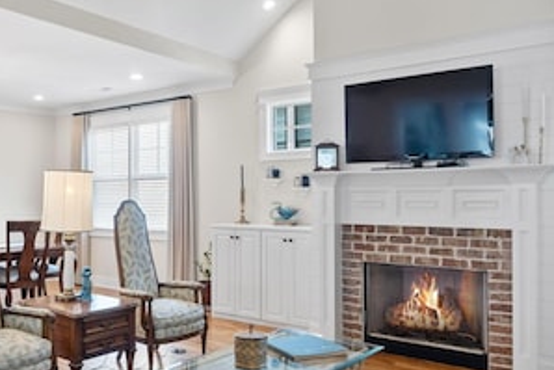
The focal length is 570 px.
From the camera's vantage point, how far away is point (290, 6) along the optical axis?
6009mm

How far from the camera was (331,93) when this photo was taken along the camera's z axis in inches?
194

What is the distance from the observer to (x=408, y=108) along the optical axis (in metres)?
4.57

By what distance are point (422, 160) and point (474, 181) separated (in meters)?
0.37

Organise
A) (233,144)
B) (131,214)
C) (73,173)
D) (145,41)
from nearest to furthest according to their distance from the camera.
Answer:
(73,173)
(131,214)
(145,41)
(233,144)

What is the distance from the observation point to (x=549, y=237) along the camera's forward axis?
13.6 ft

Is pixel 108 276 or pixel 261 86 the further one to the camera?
pixel 108 276

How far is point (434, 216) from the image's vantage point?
14.8 feet

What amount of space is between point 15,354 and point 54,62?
3515mm

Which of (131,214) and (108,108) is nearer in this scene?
(131,214)

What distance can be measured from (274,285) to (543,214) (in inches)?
90.9

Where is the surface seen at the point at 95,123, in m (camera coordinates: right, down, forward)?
(-2.53, -0.86, 7.60)

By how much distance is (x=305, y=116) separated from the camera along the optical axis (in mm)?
6002

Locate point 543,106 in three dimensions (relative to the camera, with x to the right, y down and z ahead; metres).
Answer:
(1.71, -0.52, 4.16)

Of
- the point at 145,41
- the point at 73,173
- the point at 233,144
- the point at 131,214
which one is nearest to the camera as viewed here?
the point at 73,173

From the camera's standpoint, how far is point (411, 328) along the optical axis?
475cm

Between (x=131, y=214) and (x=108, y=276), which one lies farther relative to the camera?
(x=108, y=276)

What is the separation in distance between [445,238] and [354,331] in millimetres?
1059

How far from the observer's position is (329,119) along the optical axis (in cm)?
494

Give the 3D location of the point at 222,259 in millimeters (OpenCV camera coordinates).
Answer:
(-575, 750, 5736)

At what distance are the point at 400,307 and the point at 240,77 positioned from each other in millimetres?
3016

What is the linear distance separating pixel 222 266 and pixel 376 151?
200cm

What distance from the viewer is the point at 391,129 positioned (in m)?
4.62
